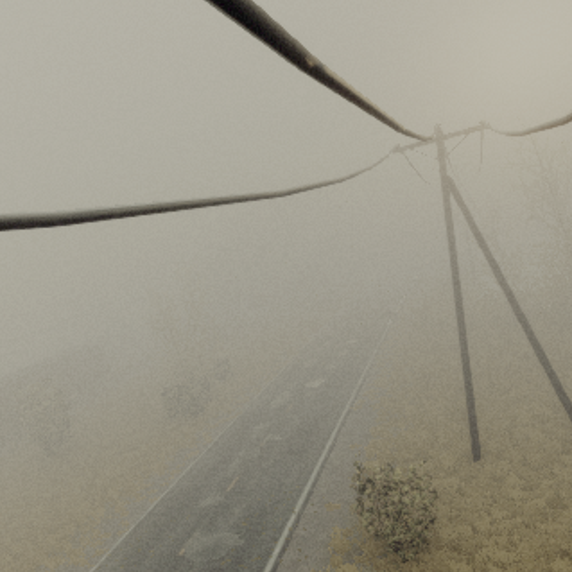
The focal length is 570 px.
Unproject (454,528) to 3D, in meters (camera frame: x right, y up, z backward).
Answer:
(5.09, -7.56, -17.83)

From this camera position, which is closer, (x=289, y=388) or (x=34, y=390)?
(x=34, y=390)

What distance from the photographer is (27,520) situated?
25.8m

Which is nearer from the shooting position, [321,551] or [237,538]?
[321,551]

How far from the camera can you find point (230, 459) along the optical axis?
28048mm

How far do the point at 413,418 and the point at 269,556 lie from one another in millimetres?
12205

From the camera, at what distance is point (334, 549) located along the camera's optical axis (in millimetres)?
17962

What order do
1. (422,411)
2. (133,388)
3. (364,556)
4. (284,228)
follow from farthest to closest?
1. (284,228)
2. (133,388)
3. (422,411)
4. (364,556)

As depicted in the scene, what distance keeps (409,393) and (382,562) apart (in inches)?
668

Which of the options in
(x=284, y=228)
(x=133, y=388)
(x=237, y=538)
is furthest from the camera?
(x=284, y=228)

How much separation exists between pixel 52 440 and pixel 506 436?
92.7ft

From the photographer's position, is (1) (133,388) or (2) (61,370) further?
(1) (133,388)

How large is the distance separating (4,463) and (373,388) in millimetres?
26519

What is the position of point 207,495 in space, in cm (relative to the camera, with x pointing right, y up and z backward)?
(-349, -939, -2416)

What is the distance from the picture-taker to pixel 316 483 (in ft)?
77.7

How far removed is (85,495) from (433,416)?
18.1m
